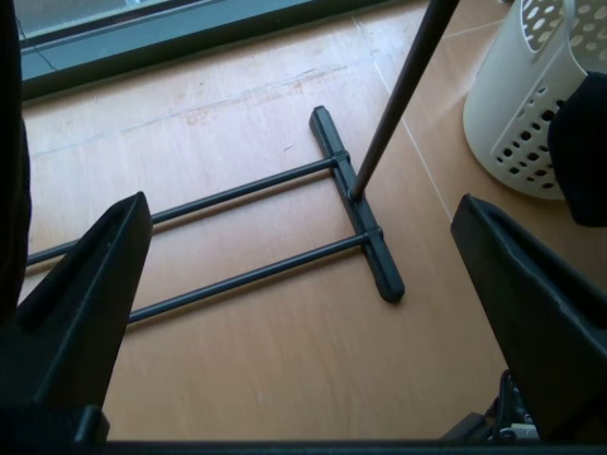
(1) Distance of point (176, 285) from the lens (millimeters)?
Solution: about 710 mm
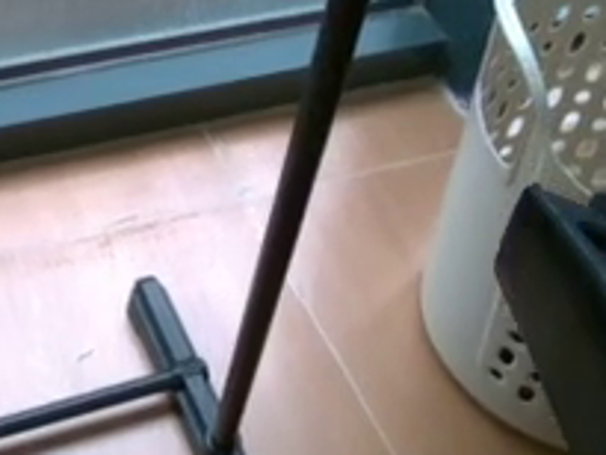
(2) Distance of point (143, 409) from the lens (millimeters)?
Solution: about 910 mm
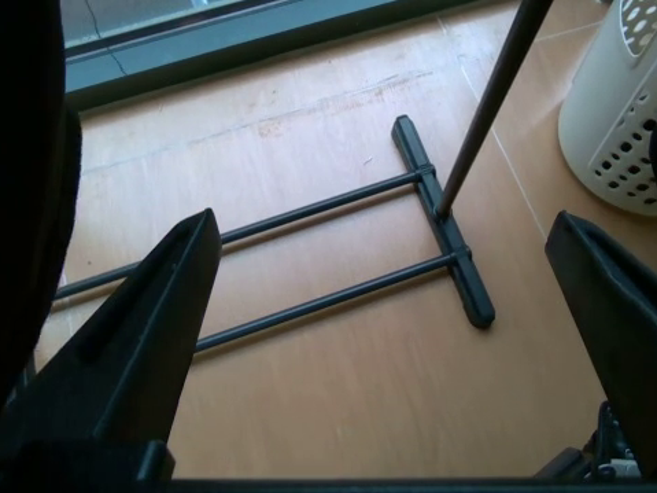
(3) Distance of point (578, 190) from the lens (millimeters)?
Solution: about 741 mm
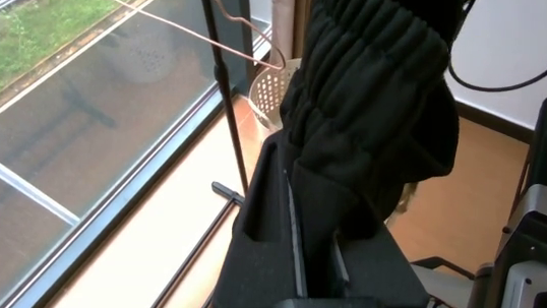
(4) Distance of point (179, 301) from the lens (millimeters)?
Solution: about 1202 mm
